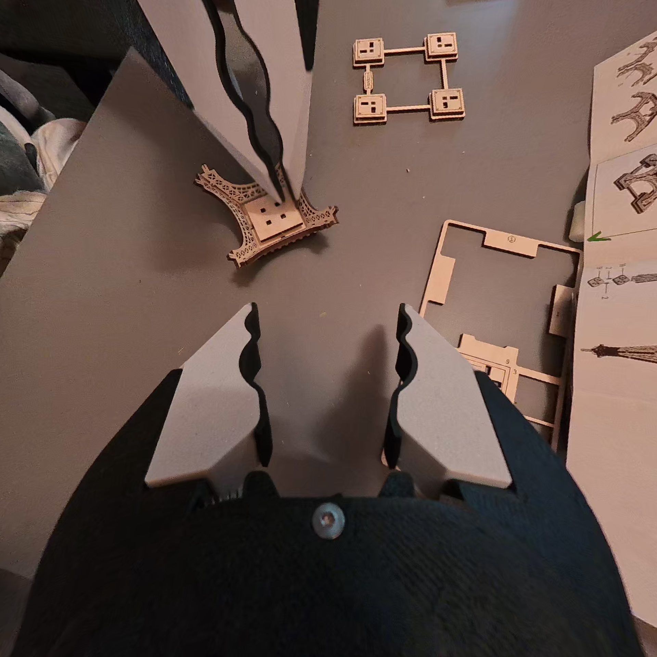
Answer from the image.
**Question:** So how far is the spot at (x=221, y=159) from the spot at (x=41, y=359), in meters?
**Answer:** Estimated: 0.20m.

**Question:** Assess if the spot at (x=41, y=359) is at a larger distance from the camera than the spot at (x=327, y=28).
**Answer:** no

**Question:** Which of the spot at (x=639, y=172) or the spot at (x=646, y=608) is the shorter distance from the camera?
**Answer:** The spot at (x=646, y=608) sits closer.

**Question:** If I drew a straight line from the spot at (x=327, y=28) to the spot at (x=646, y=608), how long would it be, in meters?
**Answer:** I get 0.42m.

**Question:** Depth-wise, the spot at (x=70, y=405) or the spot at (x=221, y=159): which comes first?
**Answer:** the spot at (x=70, y=405)

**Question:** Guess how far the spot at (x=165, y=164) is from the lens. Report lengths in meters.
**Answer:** About 0.22m.

